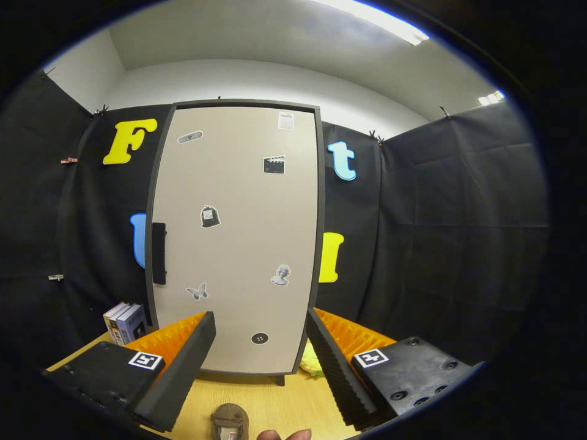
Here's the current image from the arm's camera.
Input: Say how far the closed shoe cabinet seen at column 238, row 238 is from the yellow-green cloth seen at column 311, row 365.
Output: The real-world distance between the closed shoe cabinet seen at column 238, row 238 and the yellow-green cloth seen at column 311, row 365 is approximately 50.2 cm.
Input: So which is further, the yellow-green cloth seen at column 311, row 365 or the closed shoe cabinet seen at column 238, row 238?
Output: Comparing the closed shoe cabinet seen at column 238, row 238 and the yellow-green cloth seen at column 311, row 365, the more distant object is the yellow-green cloth.
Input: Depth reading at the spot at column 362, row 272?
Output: The spot at column 362, row 272 appears at a camera distance of 117.0 cm.
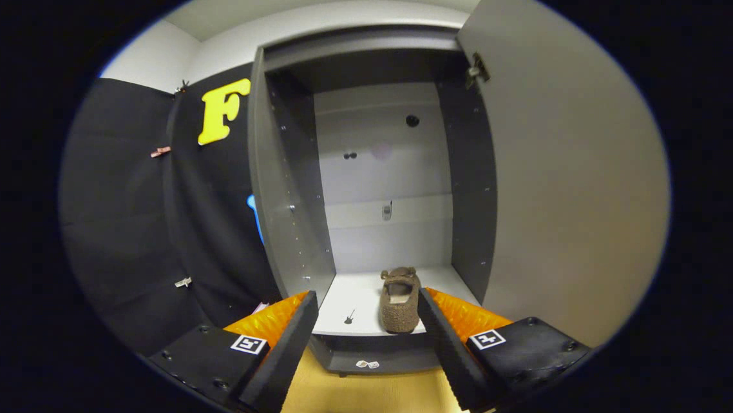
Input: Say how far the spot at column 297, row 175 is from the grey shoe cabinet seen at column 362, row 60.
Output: The real-world distance between the spot at column 297, row 175 and the grey shoe cabinet seen at column 362, row 60 is approximately 29.6 cm.
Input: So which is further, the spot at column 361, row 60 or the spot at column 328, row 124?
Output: Comparing the spot at column 328, row 124 and the spot at column 361, row 60, the more distant object is the spot at column 328, row 124.
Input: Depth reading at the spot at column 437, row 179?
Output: The spot at column 437, row 179 appears at a camera distance of 53.6 cm.
